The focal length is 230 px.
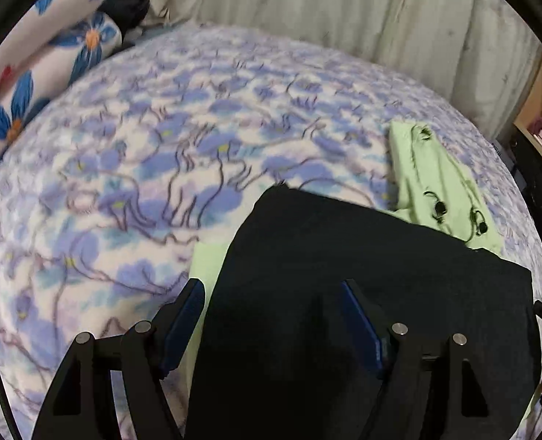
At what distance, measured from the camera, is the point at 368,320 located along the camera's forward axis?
7.7cm

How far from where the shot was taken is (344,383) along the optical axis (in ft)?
0.37

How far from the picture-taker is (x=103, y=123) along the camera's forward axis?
235 mm

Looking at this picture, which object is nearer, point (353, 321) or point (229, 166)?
point (353, 321)

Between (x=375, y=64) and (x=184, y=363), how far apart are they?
3.737 feet

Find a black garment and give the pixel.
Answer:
[379,268]

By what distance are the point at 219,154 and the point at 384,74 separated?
792 mm

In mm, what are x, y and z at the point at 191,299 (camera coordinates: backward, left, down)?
(-94, 36, 36)

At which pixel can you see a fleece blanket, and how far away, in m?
(160, 159), 0.220 m

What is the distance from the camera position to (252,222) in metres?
0.19

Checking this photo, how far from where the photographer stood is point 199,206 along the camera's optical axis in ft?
0.64

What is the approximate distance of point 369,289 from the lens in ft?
0.52

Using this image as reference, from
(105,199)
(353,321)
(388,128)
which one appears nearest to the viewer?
(353,321)

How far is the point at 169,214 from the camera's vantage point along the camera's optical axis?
18.4cm

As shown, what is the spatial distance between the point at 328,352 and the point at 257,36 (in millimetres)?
938

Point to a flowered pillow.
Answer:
(31, 85)

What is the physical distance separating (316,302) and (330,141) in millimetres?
216

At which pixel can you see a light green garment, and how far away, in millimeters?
(432,173), 269 millimeters

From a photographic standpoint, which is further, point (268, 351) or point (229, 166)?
point (229, 166)

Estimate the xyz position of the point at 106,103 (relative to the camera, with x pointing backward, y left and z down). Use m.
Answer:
(-0.260, 0.268, -0.193)

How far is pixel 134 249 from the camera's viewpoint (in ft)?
0.51
